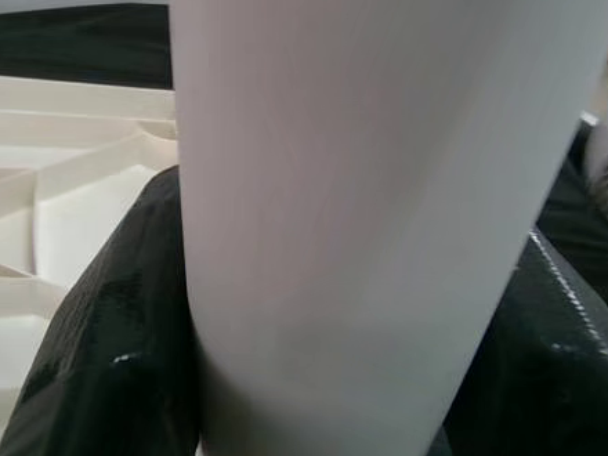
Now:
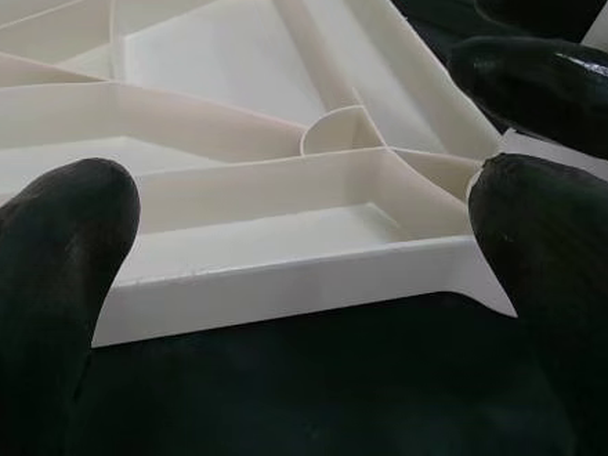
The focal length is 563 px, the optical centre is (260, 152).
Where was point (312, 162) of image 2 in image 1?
hidden
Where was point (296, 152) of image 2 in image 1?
hidden
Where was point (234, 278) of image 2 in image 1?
out of view
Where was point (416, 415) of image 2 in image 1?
out of view
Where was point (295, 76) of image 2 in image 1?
hidden
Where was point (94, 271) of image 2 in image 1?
on the gripper
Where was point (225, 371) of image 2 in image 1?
out of view
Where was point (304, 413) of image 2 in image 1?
out of view
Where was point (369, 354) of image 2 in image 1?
out of view
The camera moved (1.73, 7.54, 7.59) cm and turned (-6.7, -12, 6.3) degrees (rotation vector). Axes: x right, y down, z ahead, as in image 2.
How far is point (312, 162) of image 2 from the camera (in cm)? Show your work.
In image 1: hidden, so can't triangulate
Depth by eye ~ 21.5 cm
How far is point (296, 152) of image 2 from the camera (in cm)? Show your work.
In image 1: hidden, so can't triangulate
Depth by eye ~ 23.8 cm
